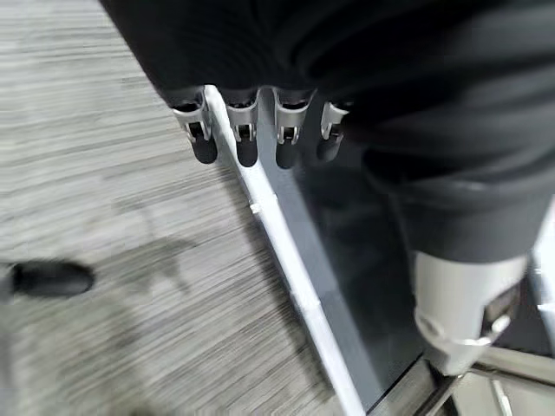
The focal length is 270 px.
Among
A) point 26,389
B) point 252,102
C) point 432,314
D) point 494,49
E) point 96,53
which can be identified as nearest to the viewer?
point 494,49

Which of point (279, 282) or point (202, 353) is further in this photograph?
point (279, 282)

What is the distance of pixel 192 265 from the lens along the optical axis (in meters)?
0.600

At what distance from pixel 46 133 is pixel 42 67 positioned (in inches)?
5.32

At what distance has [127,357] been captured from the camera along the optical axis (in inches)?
20.20

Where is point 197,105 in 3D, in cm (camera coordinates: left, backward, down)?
(3.7, -11.7, -5.1)

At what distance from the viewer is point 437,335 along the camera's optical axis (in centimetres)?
6.0

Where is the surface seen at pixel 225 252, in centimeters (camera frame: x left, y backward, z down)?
(13.9, -64.5, 7.1)

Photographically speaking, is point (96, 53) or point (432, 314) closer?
point (432, 314)

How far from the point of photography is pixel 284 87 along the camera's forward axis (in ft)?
0.269

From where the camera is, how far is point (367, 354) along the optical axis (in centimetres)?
62.8

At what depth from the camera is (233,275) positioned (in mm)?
646

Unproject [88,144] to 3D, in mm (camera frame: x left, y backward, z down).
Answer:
(386, -537, -155)

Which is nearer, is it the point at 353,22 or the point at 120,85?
the point at 353,22

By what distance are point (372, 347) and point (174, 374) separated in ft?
1.442

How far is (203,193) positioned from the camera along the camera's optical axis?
2.103 ft

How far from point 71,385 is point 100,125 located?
1.602 ft

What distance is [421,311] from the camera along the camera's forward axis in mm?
61

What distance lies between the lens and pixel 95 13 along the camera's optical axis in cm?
58.2

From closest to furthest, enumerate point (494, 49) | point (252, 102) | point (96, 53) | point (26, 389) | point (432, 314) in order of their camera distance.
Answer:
point (494, 49)
point (432, 314)
point (252, 102)
point (26, 389)
point (96, 53)

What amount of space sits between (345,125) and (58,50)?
0.736m

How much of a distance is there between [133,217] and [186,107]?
0.513 metres

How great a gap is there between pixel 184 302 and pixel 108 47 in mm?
576
